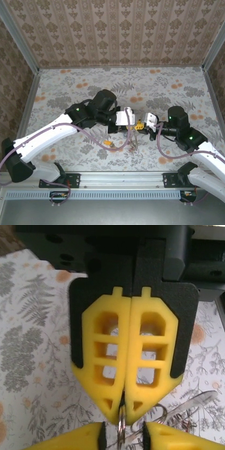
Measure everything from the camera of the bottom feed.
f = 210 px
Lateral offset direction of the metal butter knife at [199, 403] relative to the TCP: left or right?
Right.
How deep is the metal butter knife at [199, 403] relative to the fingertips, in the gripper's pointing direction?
0.188 m.
